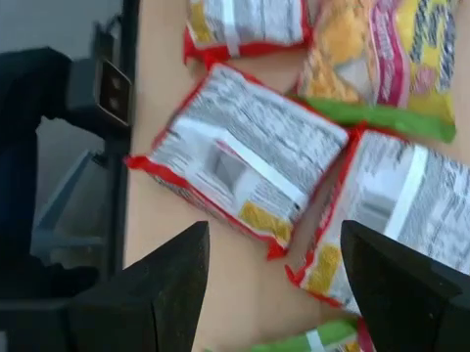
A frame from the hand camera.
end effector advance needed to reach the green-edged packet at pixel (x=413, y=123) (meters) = 0.123
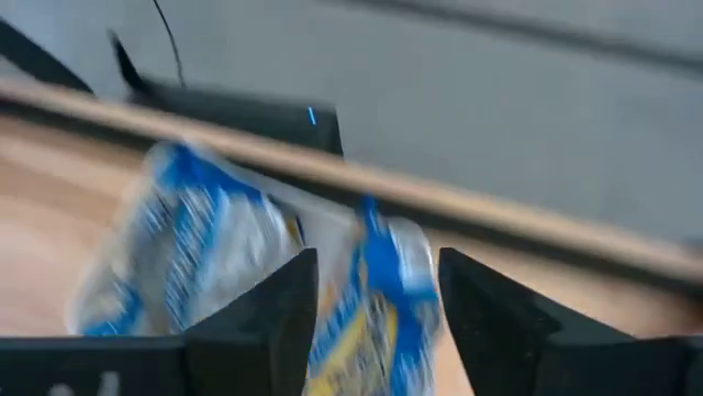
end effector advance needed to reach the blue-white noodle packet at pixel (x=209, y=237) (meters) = 0.107
